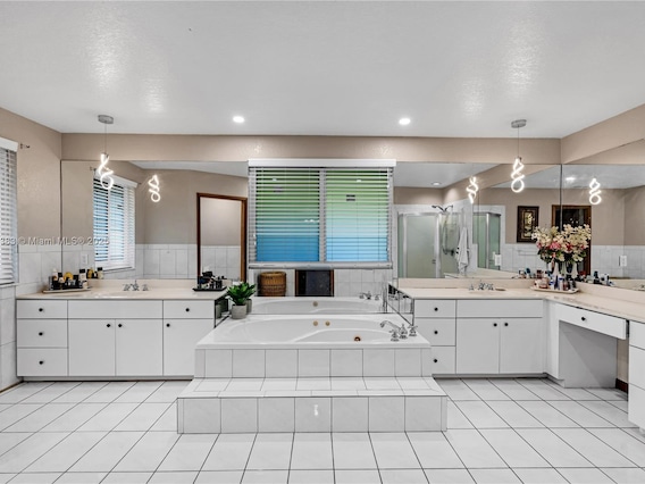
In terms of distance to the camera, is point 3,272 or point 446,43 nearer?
point 446,43

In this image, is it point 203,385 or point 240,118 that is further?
point 240,118

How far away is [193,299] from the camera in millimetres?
3434

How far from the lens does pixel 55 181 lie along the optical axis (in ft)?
12.5

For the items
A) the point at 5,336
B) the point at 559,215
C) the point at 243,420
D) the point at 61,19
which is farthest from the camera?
the point at 559,215

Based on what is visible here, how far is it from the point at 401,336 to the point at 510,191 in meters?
2.14

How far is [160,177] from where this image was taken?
3993 millimetres

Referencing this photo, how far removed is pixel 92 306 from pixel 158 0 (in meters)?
2.66

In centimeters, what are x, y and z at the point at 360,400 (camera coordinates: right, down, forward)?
(25, 105, 252)

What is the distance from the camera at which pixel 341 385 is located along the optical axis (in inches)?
106

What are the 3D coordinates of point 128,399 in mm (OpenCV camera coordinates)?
(-1560, 1268, 3101)

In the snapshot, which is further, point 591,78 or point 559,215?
point 559,215

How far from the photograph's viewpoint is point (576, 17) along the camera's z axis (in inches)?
74.7

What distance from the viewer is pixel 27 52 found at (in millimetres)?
2303

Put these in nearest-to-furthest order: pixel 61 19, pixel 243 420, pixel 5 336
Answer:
pixel 61 19, pixel 243 420, pixel 5 336

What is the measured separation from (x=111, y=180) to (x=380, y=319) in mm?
3082

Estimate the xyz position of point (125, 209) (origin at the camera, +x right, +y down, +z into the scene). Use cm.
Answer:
(-205, -34, 400)

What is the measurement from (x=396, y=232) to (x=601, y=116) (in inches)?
80.8

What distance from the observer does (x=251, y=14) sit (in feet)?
6.28

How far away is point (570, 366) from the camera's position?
330 cm

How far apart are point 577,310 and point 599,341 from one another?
528 mm

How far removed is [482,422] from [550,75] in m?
2.41

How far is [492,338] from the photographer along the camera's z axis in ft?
11.4
